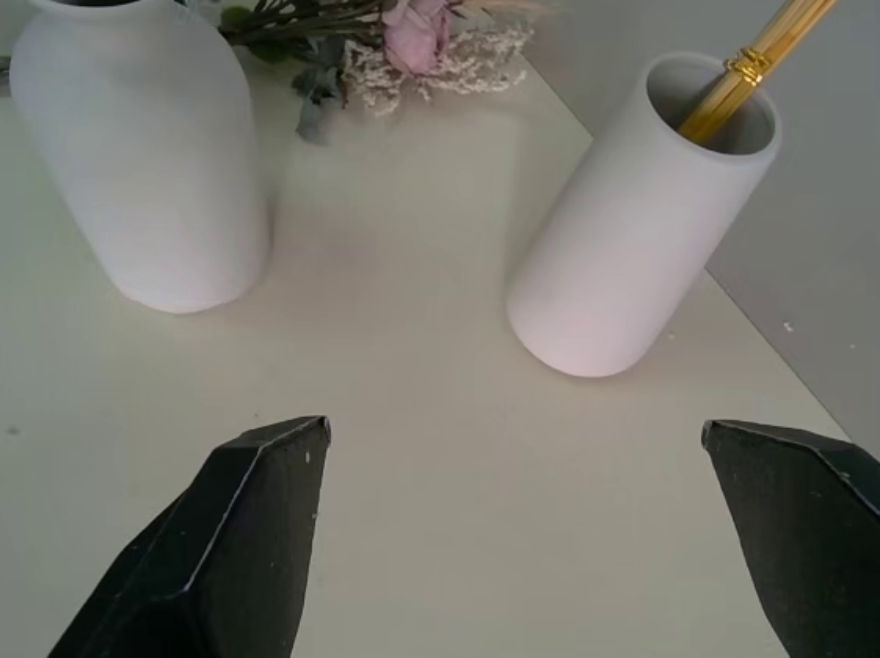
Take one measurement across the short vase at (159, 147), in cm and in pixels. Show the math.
True size ≈ 7.4 cm
Opposite edges: (47, 168), (255, 130)
Apparent size = √((255 − 47)² + (168 − 130)²) = 211 px
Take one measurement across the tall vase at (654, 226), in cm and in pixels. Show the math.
True size ≈ 6.3 cm
Opposite edges: (574, 174), (706, 260)
Apparent size = √((706 − 574)² + (260 − 174)²) = 158 px
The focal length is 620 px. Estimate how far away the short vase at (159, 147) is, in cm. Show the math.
Distance from the camera = focal length × true size ÷ apparent size = 620 × 7.4 ÷ 211 = 21.7 cm
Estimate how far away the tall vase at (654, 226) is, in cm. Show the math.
Distance from the camera = focal length × true size ÷ apparent size = 620 × 6.3 ÷ 158 = 24.7 cm
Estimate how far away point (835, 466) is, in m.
0.073
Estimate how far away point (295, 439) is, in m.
0.087
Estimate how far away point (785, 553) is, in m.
0.082
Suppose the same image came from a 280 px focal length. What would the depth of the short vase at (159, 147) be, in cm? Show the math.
Distance from the camera = focal length × true size ÷ apparent size = 280 × 7.4 ÷ 211 = 9.8 cm
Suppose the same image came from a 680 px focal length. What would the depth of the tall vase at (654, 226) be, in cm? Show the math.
Distance from the camera = focal length × true size ÷ apparent size = 680 × 6.3 ÷ 158 = 27.1 cm
